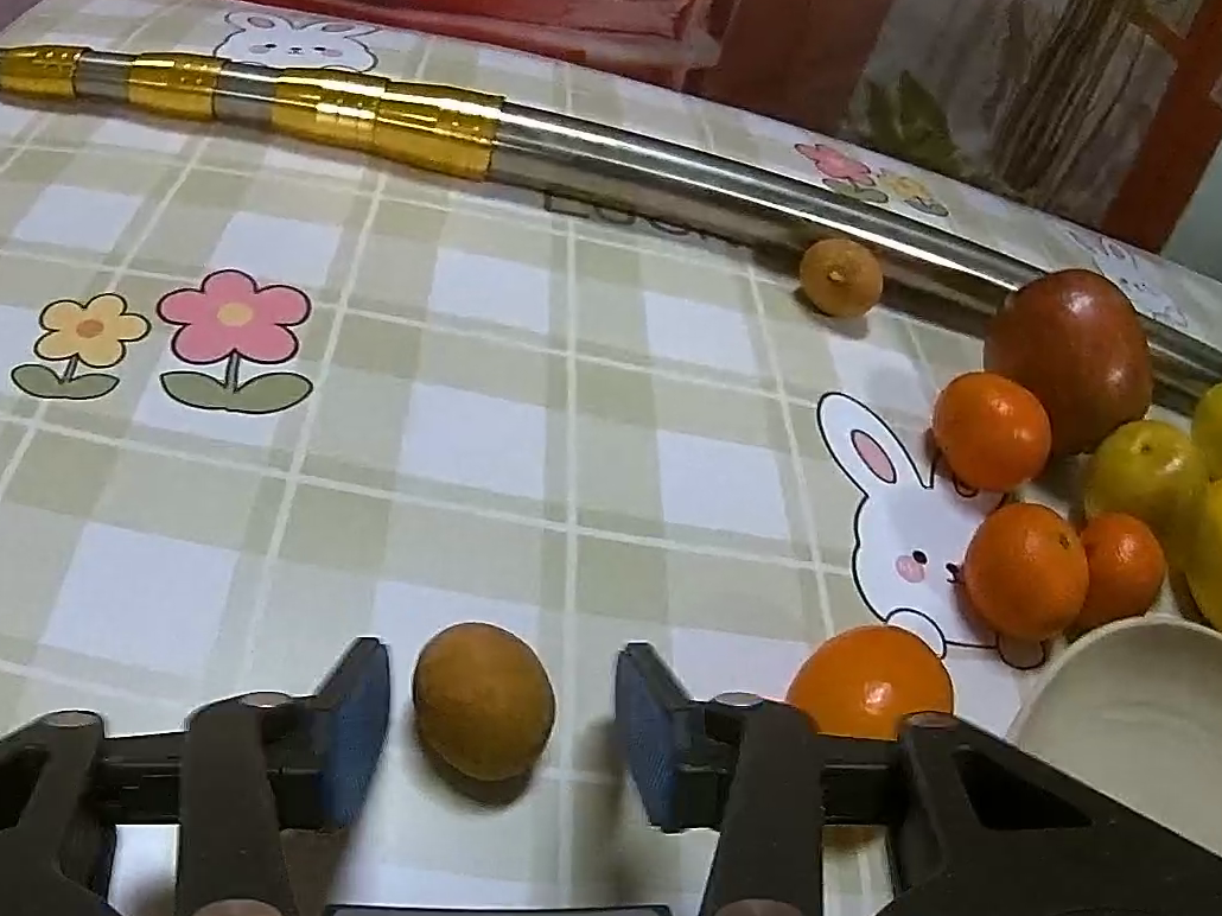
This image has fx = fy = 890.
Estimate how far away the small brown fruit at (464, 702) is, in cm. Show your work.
True size ≈ 2.5 cm
Endpoints: (412, 680), (549, 740)
Size in the image = √((549 - 412)² + (740 - 680)²) = 150 px
Depth = focal length × true size / size in the image = 890 × 2.5 / 150 = 14.8 cm
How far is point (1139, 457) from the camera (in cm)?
22.0
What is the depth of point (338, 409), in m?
0.214
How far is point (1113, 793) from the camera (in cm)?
17.1
